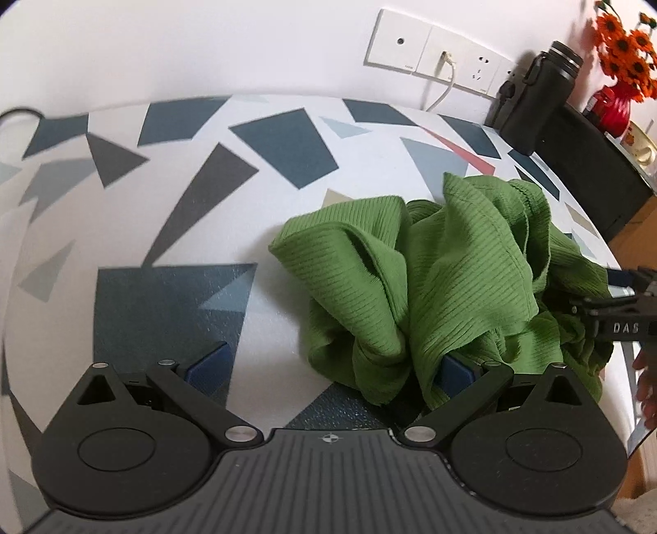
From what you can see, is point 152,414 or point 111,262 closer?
point 152,414

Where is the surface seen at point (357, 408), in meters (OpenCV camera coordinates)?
(0.017, 0.082, 0.174)

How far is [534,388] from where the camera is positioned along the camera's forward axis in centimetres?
7.0

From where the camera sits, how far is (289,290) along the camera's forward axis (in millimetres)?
211

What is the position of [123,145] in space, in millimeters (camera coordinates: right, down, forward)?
(-225, -141, 259)

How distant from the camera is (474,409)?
0.07m

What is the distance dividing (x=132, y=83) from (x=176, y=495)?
45.7 centimetres

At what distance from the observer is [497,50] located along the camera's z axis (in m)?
0.39

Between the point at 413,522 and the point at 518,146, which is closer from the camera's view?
the point at 413,522

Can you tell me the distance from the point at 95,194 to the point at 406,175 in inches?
12.84

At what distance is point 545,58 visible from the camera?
0.36 metres

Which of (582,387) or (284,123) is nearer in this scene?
(582,387)

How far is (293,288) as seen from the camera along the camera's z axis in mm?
212

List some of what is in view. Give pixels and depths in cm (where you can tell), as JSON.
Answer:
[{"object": "patterned table", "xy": [173, 312], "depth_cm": 18.1}, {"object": "crumpled green ribbed garment", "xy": [431, 288]}]

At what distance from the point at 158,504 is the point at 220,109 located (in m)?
0.40

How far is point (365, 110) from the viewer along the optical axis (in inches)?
16.11

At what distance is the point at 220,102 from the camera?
34.2cm

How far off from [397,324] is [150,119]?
1.191ft
